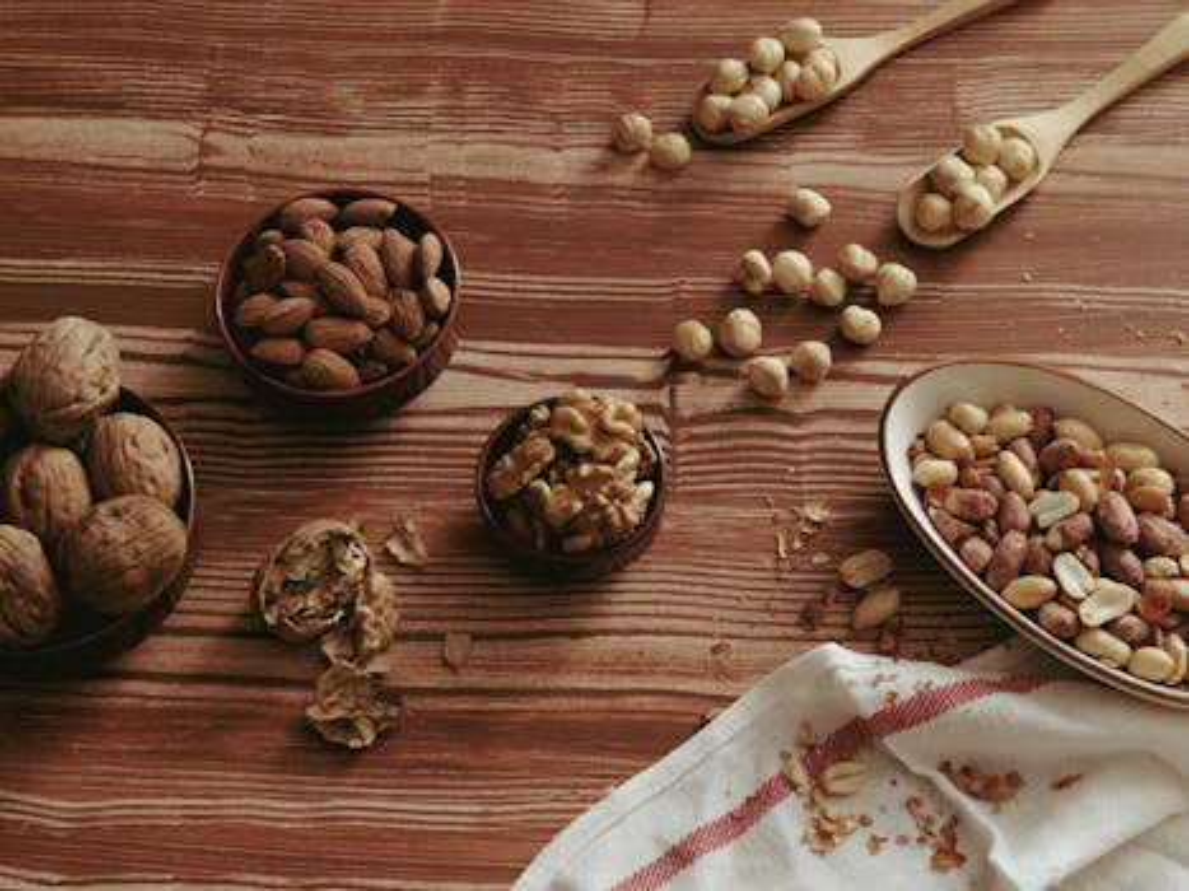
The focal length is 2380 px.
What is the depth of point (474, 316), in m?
0.849
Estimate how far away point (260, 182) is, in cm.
88.1
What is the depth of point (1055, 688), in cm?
77.1
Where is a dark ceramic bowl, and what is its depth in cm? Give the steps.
Location: (367, 390)
Opposite edges: (227, 350), (457, 306)
Apparent size = √((457 - 227)² + (350 - 306)²) = 234 px
Actual size ≈ 7.9 cm
Depth = focal length × actual size / apparent size = 2380 × 7.9 / 234 = 80.4 cm
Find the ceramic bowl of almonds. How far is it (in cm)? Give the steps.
Location: (339, 304)
Opposite edges: (220, 324), (459, 283)
Apparent size = √((459 - 220)² + (324 - 283)²) = 242 px
Actual size ≈ 8.2 cm
Depth = focal length × actual size / apparent size = 2380 × 8.2 / 242 = 80.6 cm
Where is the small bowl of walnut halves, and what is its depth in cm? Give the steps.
Location: (574, 484)
Opposite edges: (479, 510), (663, 459)
Apparent size = √((663 - 479)² + (510 - 459)²) = 191 px
Actual size ≈ 6.2 cm
Depth = focal length × actual size / apparent size = 2380 × 6.2 / 191 = 77.3 cm
